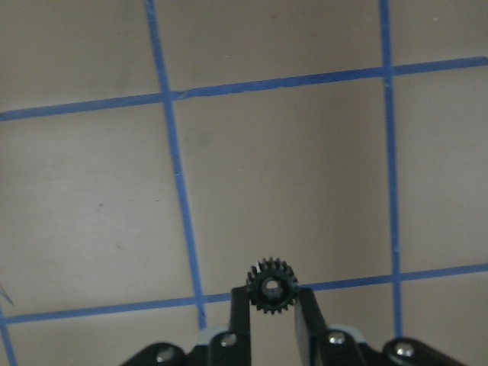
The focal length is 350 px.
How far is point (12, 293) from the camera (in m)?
0.422
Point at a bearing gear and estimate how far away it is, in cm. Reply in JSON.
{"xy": [271, 282], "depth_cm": 16.3}
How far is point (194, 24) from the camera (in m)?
0.363
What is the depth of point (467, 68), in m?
0.378
